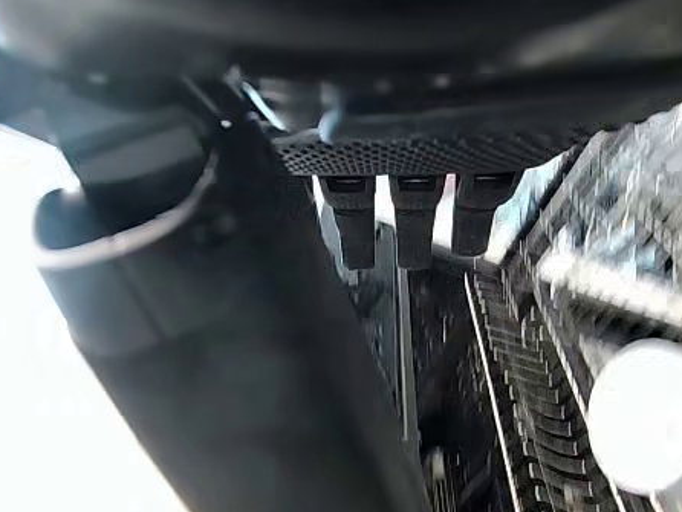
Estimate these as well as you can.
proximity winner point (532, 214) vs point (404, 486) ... point (404, 486)
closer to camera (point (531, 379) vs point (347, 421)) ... point (347, 421)
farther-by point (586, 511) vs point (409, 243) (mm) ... 195
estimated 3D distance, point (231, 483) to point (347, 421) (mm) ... 17
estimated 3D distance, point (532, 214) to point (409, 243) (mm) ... 462
